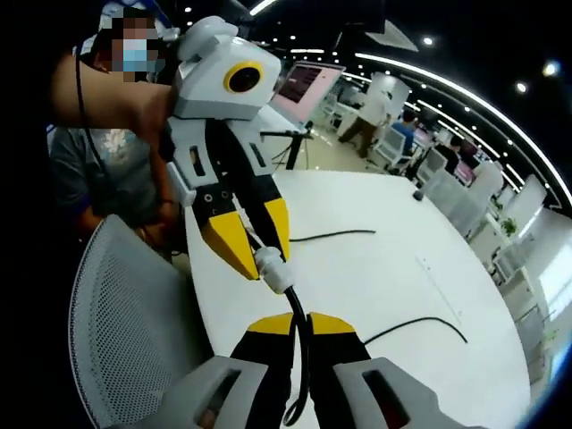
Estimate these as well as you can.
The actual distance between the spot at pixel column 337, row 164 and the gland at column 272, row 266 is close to 114 inches.
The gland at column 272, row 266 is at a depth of 5 inches.
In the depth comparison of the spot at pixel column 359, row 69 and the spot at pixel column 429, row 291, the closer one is the spot at pixel column 429, row 291.
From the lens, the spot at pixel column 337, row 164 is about 109 inches away.
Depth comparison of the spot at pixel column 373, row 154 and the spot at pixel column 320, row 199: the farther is the spot at pixel column 373, row 154.
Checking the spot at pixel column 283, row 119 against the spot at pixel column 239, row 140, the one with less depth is the spot at pixel column 239, row 140.
